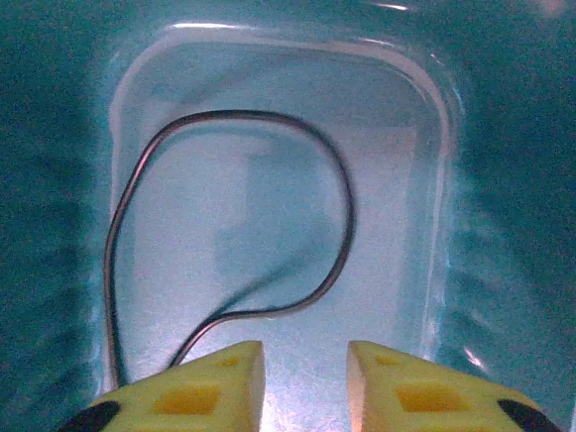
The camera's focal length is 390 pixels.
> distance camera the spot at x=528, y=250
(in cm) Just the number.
11.4
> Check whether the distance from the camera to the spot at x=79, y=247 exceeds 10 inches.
nope
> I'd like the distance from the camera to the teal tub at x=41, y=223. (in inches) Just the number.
4.8
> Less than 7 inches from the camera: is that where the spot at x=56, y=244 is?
yep
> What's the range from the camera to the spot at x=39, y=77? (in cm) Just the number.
11.2
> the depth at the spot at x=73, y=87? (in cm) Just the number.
12.7
